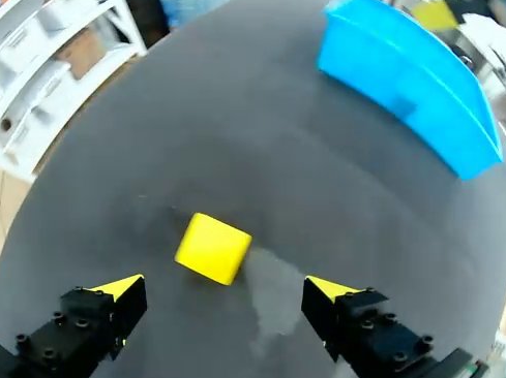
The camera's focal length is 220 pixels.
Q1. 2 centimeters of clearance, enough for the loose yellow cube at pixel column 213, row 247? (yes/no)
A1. no

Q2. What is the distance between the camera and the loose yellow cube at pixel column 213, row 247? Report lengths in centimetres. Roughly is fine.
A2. 11 centimeters

